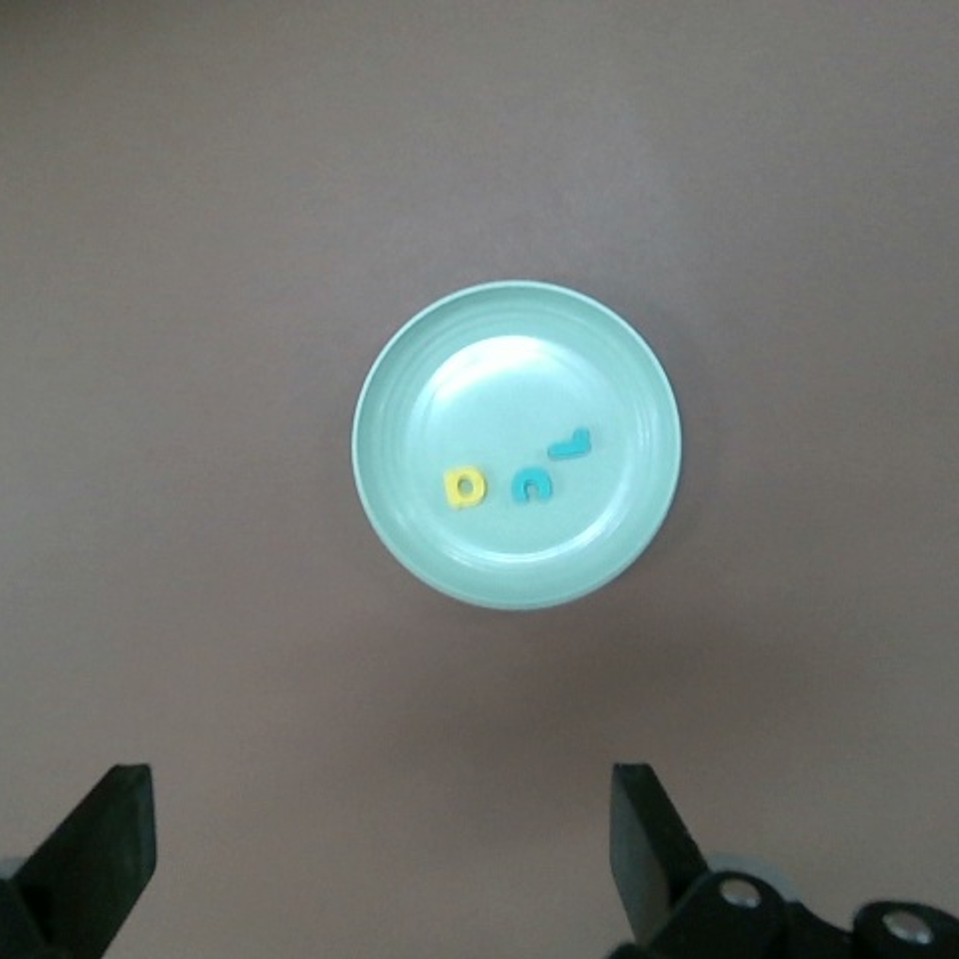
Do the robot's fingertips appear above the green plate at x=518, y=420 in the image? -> No.
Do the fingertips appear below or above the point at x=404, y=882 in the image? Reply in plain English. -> In the image, the fingertips are above the point at x=404, y=882.
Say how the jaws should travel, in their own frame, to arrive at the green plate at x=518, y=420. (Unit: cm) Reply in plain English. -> It needs 6.3 centimetres to the right, 7.6 centimetres up and 32.9 centimetres forward.
